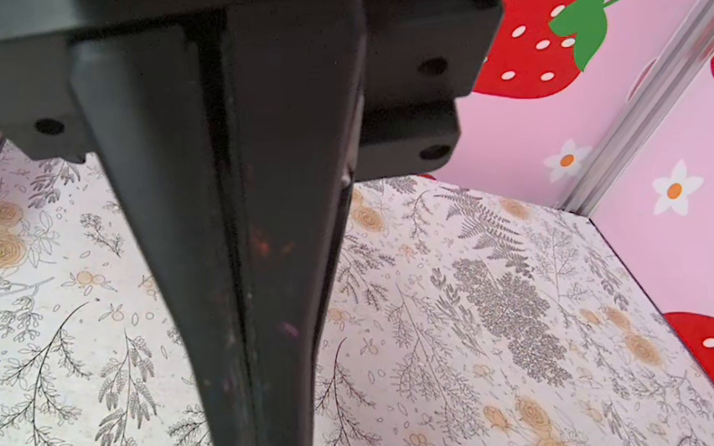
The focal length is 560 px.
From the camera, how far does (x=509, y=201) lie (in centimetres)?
78.3

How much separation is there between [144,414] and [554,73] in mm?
638

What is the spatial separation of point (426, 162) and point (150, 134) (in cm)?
7.5

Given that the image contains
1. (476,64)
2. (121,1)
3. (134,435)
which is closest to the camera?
(121,1)

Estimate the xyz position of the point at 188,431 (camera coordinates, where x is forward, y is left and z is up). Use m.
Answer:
(0.335, 0.107, -0.123)

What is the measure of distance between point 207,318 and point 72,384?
300 millimetres

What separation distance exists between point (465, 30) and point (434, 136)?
0.026m

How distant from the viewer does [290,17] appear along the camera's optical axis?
0.084 metres

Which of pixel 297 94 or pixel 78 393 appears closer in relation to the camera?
pixel 297 94

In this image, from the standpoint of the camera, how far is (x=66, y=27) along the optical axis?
8.2 centimetres

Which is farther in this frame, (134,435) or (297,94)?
(134,435)

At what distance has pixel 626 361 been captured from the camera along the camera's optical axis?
0.592 m

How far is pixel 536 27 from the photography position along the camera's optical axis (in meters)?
0.728

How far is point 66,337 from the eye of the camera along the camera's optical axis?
35.0 centimetres

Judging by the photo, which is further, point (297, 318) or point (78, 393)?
point (78, 393)

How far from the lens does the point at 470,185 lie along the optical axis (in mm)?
839

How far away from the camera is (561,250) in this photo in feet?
2.386

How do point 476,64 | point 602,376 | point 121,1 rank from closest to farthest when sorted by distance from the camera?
1. point 121,1
2. point 476,64
3. point 602,376

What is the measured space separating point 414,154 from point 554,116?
714 millimetres

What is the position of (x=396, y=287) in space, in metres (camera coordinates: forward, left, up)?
(0.538, -0.033, -0.058)

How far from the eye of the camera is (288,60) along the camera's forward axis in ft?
0.276

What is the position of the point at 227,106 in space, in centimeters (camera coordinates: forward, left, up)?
(8.4, 2.0, 1.6)

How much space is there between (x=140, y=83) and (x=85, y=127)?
0.011m
